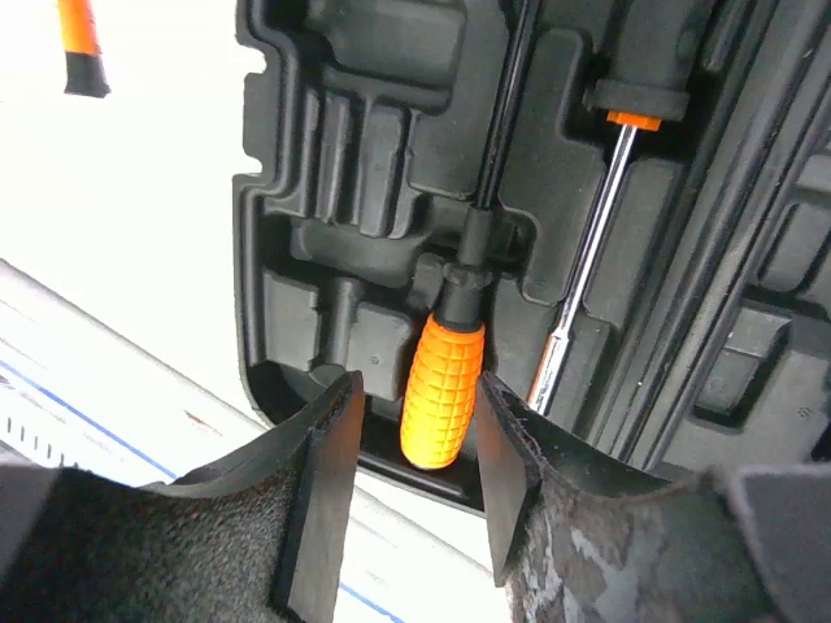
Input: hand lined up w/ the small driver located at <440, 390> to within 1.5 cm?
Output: no
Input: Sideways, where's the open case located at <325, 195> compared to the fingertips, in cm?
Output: 3.2 cm left to line up with the open case located at <325, 195>.
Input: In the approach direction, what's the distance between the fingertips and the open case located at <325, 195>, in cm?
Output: About 6.2 cm.
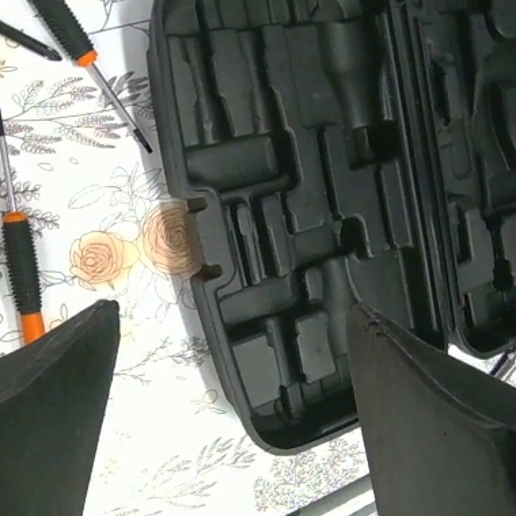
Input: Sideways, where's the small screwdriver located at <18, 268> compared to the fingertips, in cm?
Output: 9.6 cm left to line up with the small screwdriver located at <18, 268>.
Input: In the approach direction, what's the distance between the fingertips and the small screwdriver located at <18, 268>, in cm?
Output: About 6.2 cm.
